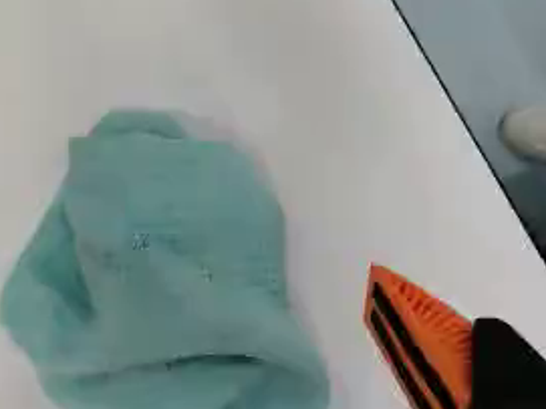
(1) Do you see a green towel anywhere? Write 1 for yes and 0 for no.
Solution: 1
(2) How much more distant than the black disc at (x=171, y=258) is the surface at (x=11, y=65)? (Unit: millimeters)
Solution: I don't see a black disc.
